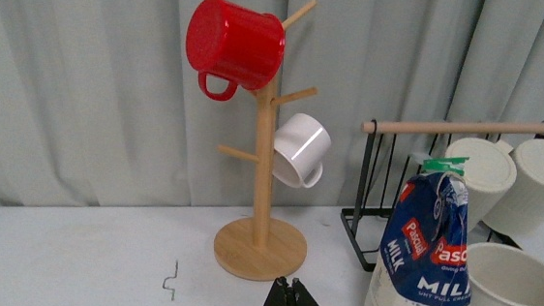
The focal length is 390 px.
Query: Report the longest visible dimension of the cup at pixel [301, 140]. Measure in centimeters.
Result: 9 cm end to end.
